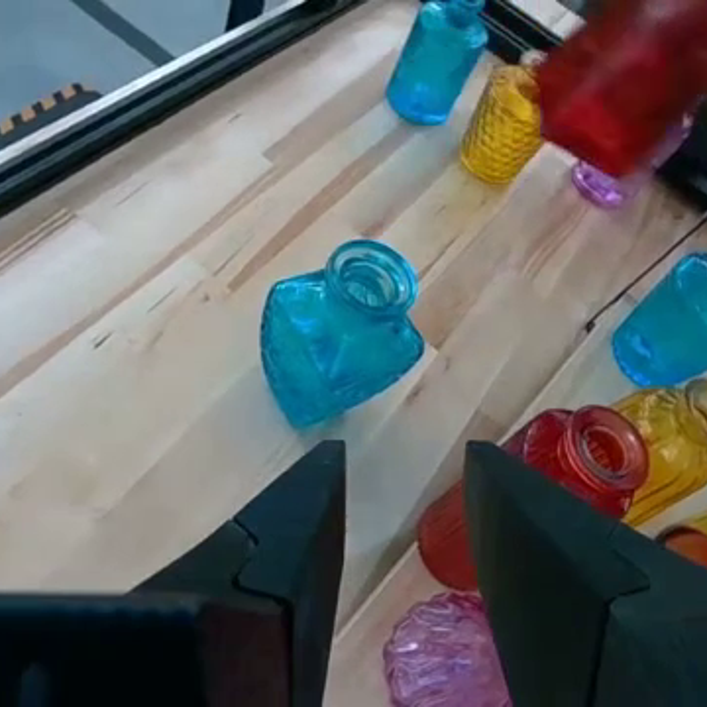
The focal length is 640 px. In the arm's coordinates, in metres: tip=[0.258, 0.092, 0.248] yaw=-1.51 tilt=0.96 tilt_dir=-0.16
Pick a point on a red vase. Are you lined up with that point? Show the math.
Red vase: pixel (580, 444)
Going straight down, the gripper lands at: (228, 670)
Offset right in the picture: about 0.105 m
Offset up in the picture: about 0.060 m
Picture right, in the arm's axes = (cos(yaw), sin(yaw)) = (cos(-1.51), sin(-1.51)) = (0.061, -0.998)
Picture up, in the arm's axes = (-sin(yaw), cos(yaw)) = (0.998, 0.061)
Move = offset right * picture right + offset up * picture up = 0.105 * (0.061, -0.998) + 0.060 * (0.998, 0.061) = (0.066, -0.101) m
New position = tip + move = (0.258, 0.092) + (0.066, -0.101) = (0.324, -0.009) m
Distance to move = sqrt(0.066^2 + (-0.101)^2) = 0.121 m
Lined up (within 0.02 m)? 0.121 >= 0.02, so no
